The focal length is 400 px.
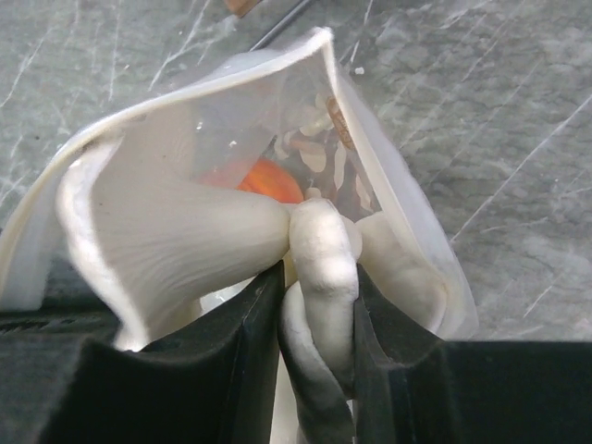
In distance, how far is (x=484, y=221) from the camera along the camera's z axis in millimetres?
289

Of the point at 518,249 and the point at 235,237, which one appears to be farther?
the point at 518,249

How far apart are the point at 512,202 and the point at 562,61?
103 millimetres

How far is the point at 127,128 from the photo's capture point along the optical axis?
0.106m

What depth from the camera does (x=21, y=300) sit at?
4.25 inches

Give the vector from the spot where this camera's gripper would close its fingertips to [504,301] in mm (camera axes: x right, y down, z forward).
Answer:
(150, 42, 141)

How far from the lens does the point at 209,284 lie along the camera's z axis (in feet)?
0.422

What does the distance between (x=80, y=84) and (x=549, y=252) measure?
437mm

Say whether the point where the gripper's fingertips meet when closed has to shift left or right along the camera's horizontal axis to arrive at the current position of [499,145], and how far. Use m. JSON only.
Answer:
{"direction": "right", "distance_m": 0.142}

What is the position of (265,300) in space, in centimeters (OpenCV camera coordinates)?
(-0.8, 2.1, 10.7)

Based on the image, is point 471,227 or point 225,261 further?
point 471,227

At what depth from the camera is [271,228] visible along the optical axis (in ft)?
0.432

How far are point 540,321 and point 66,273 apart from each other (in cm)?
30.3

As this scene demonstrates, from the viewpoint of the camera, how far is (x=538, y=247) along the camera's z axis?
0.913ft

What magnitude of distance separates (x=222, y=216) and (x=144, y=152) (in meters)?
0.028

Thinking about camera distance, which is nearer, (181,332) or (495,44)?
(181,332)

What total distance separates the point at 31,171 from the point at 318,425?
427 millimetres

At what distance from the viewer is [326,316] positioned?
11.6 cm

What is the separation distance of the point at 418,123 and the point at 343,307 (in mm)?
224

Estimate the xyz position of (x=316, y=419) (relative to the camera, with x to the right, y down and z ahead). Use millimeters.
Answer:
(7, 61, 124)

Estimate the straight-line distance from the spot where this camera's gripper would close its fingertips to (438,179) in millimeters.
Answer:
187

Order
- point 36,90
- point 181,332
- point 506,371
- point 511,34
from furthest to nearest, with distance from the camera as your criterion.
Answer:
1. point 36,90
2. point 511,34
3. point 181,332
4. point 506,371

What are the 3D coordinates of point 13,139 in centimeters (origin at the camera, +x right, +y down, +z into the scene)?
(-28.8, -8.5, 43.4)

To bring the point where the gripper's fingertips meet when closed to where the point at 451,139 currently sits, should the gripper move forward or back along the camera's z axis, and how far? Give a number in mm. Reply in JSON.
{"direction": "forward", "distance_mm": 142}

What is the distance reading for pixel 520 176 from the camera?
0.278 meters

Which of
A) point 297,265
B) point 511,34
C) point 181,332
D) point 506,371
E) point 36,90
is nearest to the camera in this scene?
point 506,371

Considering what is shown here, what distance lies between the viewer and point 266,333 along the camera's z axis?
0.103m
